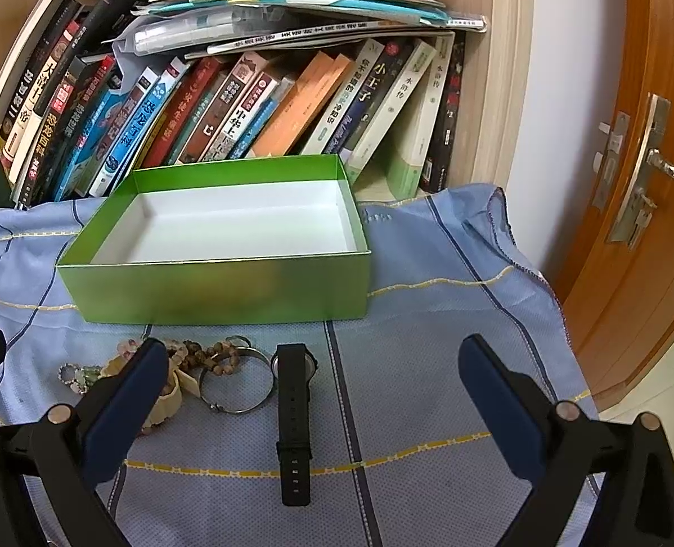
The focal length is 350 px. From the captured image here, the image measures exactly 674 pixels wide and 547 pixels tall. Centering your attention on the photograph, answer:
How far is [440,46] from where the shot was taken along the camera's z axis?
1.060ft

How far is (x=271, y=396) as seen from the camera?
245 mm

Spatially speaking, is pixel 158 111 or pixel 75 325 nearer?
pixel 75 325

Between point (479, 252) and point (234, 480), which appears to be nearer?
point (234, 480)

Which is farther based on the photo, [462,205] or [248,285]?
[462,205]

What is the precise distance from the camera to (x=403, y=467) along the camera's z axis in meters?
0.20

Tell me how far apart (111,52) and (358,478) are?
0.48 metres

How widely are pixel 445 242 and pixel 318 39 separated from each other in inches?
10.46

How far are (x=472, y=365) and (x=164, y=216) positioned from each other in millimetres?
435

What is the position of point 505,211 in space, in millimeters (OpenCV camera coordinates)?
(191, -65, 353)

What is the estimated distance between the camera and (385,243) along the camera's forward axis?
0.39 m

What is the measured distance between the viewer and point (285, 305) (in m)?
0.28

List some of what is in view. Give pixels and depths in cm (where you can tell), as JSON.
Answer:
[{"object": "brown door", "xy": [670, 144]}, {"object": "blue cloth", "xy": [434, 380], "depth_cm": 25.5}, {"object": "open green box", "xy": [220, 287], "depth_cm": 25.9}, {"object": "black watch", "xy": [294, 414], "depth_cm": 20.3}, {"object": "metal bangle", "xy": [239, 380]}]

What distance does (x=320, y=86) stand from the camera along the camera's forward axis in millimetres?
351

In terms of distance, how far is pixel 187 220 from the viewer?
0.42m

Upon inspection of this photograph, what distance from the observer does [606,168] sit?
1.015 ft

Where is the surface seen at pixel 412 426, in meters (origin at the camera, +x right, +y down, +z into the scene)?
(0.054, 0.110, 0.227)

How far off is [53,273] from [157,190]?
18.0 centimetres
